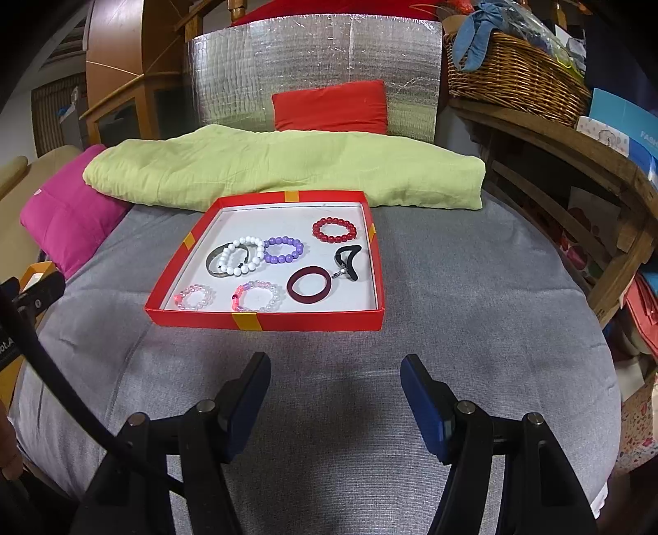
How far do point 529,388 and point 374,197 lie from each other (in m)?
0.36

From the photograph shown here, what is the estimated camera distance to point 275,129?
30.57 inches

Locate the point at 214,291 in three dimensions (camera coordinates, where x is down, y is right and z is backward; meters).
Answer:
(0.002, -0.142, -0.278)

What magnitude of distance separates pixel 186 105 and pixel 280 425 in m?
1.17

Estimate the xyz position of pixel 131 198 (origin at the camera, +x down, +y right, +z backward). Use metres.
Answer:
(-0.193, -0.426, -0.379)

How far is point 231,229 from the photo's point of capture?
37.3 centimetres

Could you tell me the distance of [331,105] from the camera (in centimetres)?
70.3

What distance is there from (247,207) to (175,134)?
77.1 cm

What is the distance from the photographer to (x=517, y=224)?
1.282ft

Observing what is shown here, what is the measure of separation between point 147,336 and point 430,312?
0.32 m

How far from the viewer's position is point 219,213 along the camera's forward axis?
1.348 feet

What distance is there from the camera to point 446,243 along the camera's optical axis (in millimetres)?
351

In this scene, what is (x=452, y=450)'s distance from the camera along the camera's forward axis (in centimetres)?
6.1

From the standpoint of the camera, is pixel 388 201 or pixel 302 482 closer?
pixel 302 482

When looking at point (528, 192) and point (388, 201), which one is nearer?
point (388, 201)

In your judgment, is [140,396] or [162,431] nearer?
[162,431]

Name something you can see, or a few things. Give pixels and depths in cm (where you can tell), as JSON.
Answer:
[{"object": "dark red ring", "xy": [308, 285]}, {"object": "red tray", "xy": [267, 321], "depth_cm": 22.9}, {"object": "wicker basket", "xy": [515, 74]}, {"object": "black clasp", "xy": [347, 256], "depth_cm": 31.5}, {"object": "silver foil panel", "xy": [313, 74], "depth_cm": 67.4}, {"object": "red cushion", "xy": [330, 107], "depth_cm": 70.6}]

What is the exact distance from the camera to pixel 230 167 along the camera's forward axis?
39.1cm
